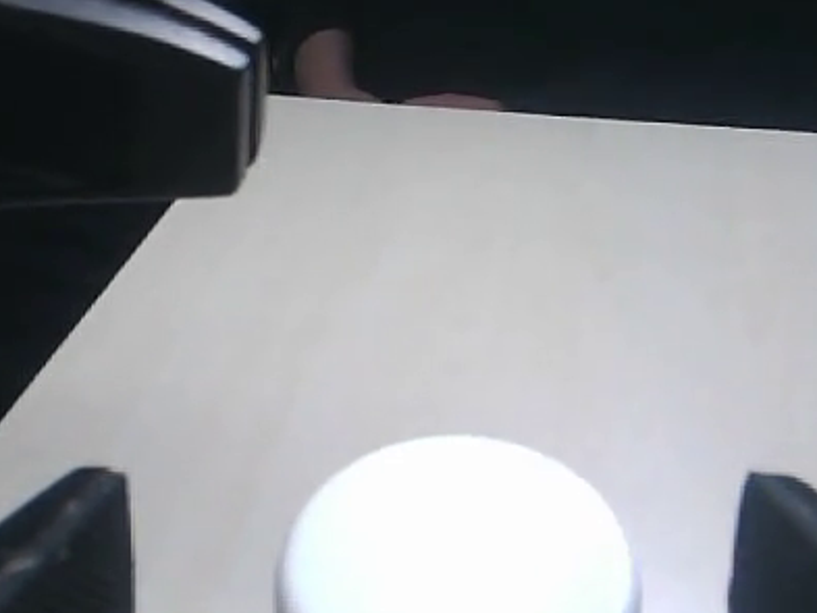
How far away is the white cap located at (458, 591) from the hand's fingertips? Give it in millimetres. 16
